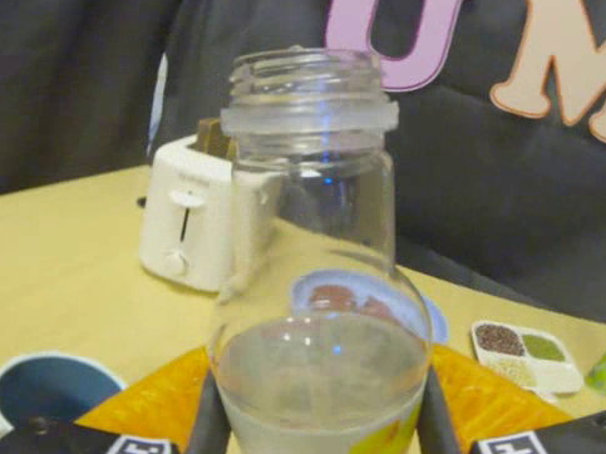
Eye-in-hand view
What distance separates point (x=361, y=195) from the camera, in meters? It's 0.09 meters away.
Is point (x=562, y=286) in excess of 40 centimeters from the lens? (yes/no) Yes.
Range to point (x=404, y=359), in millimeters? Its depth is about 99 millimeters.
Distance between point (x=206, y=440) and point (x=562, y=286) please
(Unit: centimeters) About 82 centimeters, straight-line.
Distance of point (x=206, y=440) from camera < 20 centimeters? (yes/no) Yes.
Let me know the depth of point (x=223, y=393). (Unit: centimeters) 11 centimeters or so.
